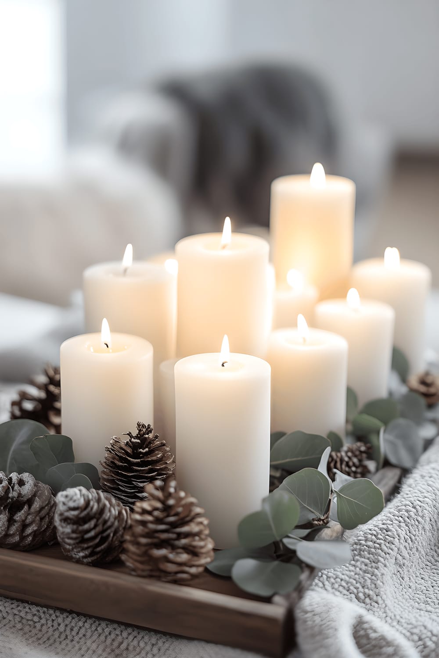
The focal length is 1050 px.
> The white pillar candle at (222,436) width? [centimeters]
7 cm
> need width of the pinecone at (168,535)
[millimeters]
74 mm
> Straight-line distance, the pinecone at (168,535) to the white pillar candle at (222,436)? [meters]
0.09 m
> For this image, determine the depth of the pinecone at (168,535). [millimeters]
767 mm
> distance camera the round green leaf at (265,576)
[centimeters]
77 cm
